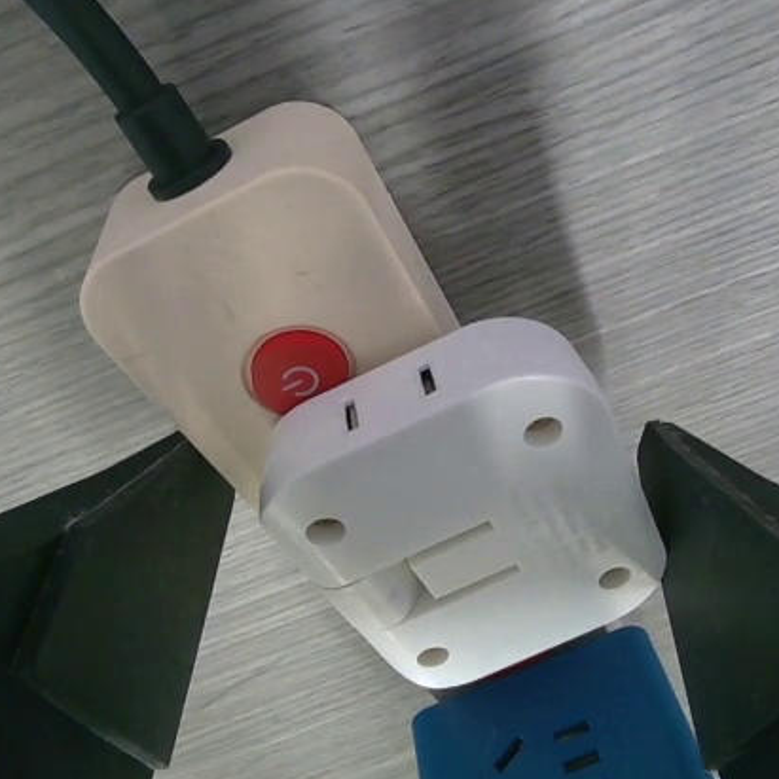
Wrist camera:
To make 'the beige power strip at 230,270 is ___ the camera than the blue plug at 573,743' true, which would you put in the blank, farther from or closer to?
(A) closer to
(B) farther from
A

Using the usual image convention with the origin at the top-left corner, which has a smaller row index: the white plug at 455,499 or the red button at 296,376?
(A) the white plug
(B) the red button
B

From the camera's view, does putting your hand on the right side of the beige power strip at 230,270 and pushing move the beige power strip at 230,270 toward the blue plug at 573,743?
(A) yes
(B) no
B

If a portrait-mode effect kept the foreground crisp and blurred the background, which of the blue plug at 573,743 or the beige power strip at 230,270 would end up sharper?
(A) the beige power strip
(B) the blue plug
A

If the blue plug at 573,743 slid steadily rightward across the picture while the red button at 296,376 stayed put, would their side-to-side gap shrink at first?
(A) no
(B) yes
A

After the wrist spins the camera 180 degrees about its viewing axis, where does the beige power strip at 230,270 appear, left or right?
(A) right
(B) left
A

